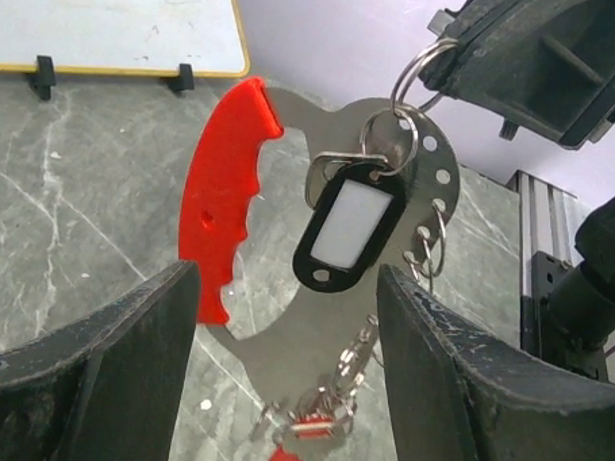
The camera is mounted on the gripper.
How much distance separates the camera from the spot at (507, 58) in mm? about 136 mm
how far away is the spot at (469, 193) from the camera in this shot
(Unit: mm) about 665 mm
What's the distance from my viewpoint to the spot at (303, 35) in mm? about 745 mm
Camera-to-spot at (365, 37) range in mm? about 719 mm
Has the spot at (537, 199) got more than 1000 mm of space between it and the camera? no
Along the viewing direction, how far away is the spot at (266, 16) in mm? about 746 mm
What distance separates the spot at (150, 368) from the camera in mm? about 108 mm
